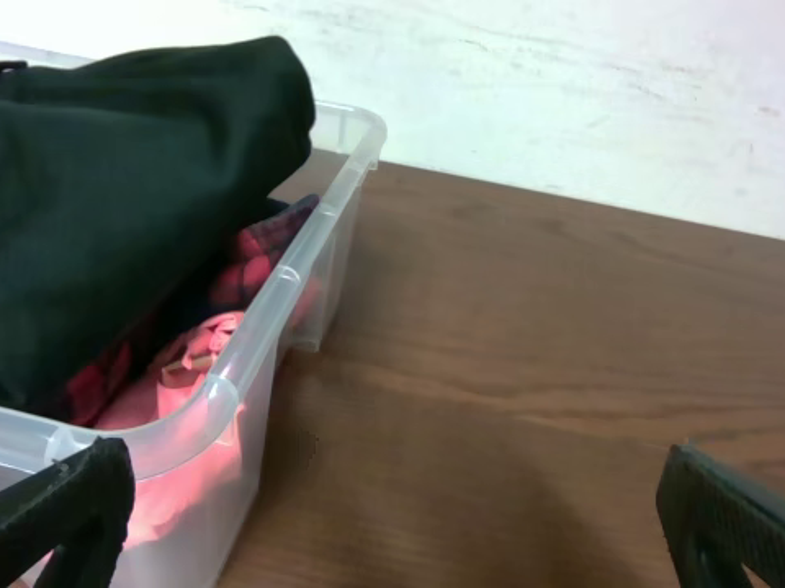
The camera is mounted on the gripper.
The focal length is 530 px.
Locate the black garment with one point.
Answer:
(58, 213)
